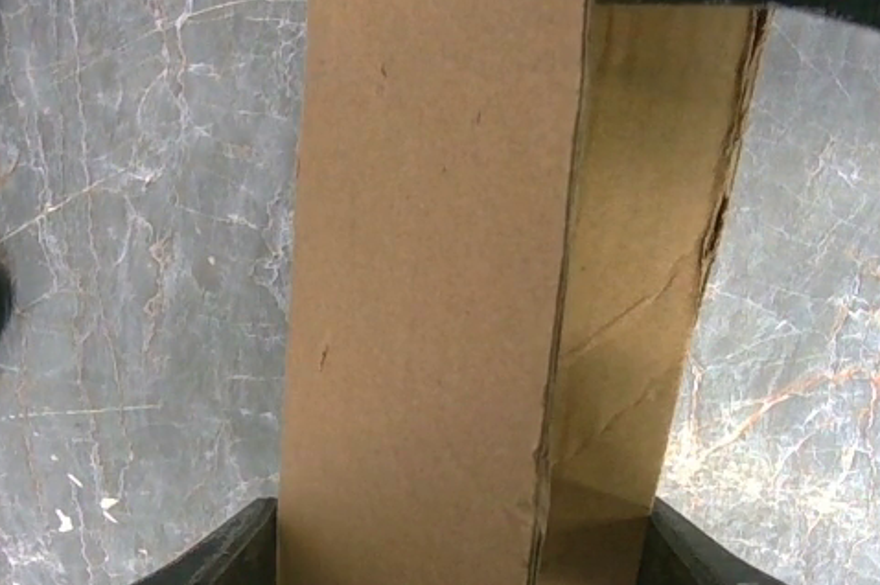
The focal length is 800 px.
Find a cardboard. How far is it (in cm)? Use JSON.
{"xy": [485, 378], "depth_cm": 9.4}
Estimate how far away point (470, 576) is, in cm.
10.0
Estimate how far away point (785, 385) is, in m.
0.30
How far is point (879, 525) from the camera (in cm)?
30.9
